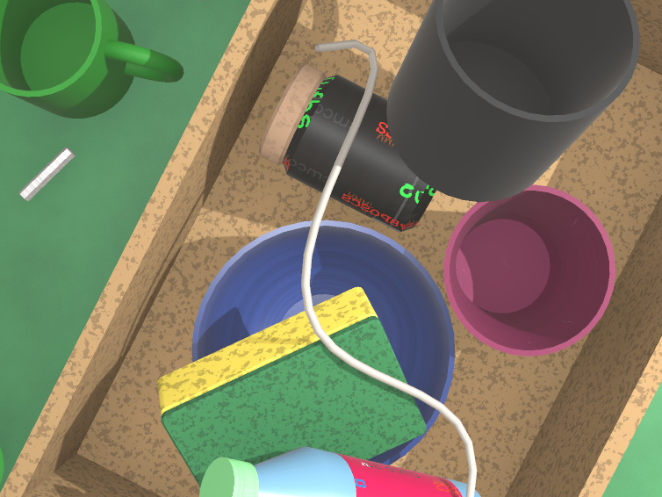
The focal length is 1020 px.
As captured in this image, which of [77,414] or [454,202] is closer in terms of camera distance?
[77,414]

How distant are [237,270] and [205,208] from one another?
60mm

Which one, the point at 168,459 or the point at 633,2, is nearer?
the point at 633,2

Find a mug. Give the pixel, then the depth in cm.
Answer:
(57, 46), 60.8 cm

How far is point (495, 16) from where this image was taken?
50.7 cm

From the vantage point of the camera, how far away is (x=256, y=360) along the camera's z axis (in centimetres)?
49.5

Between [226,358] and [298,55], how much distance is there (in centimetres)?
20.1

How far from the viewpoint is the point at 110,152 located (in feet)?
2.010

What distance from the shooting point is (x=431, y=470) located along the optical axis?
2.009 ft

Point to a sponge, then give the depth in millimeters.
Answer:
[291,392], 493 millimeters

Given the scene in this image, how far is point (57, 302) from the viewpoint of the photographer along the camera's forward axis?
614 millimetres

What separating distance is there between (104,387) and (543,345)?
250 mm

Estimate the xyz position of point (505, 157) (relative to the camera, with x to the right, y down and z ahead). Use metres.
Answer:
(0.078, -0.040, 0.456)

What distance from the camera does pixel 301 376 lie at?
0.490 m

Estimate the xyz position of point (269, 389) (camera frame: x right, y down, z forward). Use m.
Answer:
(-0.029, 0.068, 0.490)

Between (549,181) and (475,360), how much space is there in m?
0.116

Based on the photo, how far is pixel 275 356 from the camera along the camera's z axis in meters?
0.492

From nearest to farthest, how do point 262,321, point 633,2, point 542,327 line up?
point 633,2, point 542,327, point 262,321

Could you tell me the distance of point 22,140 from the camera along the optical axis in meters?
0.612

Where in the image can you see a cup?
[529,271]
